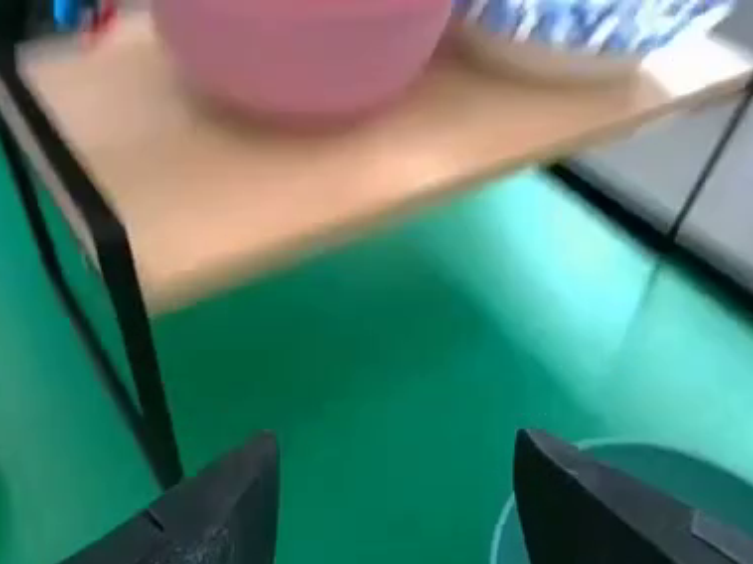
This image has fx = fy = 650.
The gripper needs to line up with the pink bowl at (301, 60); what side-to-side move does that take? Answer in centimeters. left 3
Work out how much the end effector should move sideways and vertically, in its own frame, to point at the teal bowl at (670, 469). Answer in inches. right 5; down 4
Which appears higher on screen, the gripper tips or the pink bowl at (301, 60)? the pink bowl at (301, 60)
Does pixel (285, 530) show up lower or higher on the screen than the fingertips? lower
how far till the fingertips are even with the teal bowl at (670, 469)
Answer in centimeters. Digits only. 16
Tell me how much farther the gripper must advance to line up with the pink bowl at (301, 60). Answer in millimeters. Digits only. 182
